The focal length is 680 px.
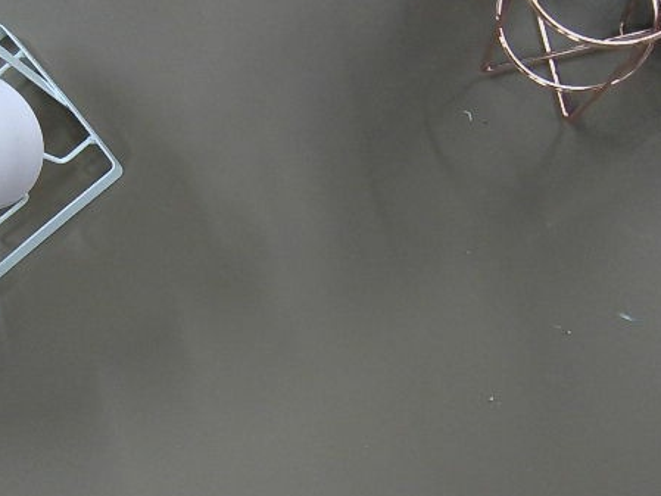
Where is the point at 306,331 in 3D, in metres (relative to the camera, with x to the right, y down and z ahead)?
(-0.015, 0.053, 0.430)

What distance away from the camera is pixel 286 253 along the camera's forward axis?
0.437 metres

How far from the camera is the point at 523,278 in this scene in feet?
1.395

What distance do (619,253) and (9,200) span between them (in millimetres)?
353

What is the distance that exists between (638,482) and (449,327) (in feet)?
0.467

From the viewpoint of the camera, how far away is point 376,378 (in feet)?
1.389

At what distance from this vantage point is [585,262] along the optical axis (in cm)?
42.4

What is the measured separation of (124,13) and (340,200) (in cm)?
19.4

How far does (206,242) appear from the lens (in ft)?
1.446

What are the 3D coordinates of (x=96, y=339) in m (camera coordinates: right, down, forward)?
(-0.153, 0.059, 0.437)

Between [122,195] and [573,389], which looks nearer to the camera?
[573,389]

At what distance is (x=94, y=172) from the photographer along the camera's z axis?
1.474 ft

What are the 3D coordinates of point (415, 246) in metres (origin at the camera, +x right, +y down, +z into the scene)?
(0.053, -0.001, 0.432)

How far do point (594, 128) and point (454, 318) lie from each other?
0.478ft

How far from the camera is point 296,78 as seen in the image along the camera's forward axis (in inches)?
17.70

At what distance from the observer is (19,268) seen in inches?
17.58

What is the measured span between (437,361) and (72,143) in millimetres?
277

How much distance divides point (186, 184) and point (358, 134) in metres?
0.116

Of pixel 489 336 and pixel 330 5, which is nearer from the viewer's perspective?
pixel 489 336

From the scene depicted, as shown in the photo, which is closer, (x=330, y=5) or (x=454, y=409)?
(x=454, y=409)

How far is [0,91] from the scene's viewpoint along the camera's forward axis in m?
0.347
